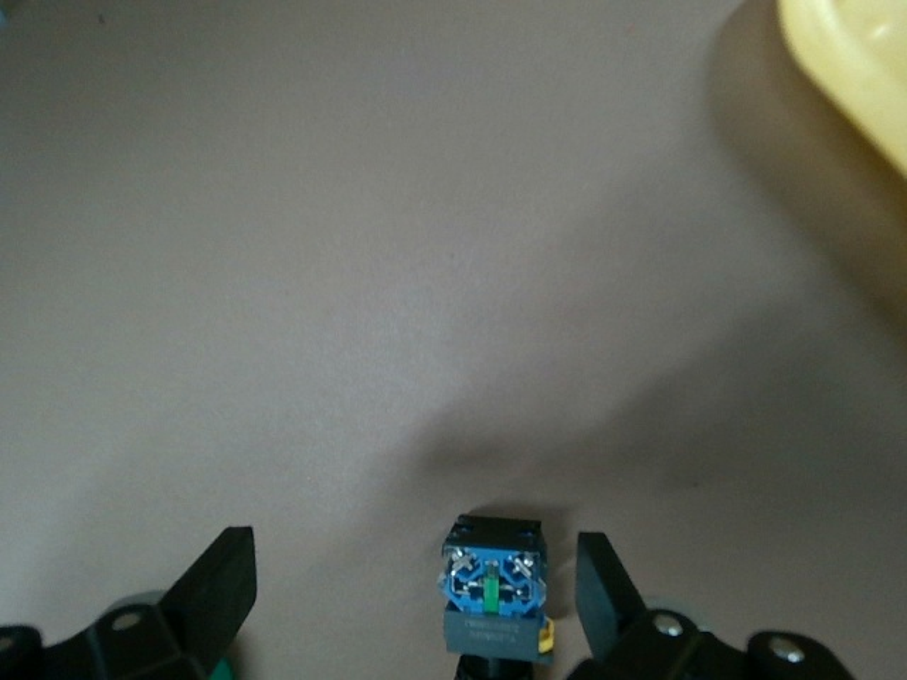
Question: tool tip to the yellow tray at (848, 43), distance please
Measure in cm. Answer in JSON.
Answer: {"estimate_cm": 19}

